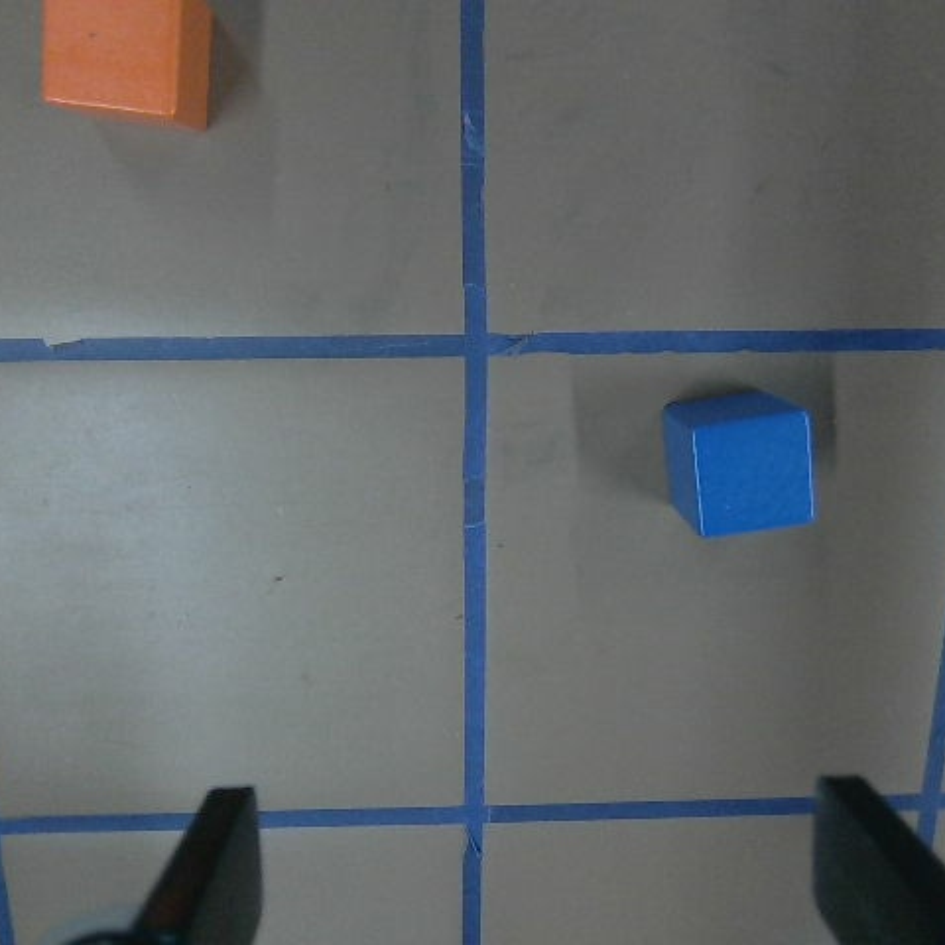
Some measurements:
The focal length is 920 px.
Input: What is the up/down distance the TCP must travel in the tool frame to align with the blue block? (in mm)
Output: up 44
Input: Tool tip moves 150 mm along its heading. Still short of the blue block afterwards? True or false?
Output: True
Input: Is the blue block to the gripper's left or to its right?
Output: right
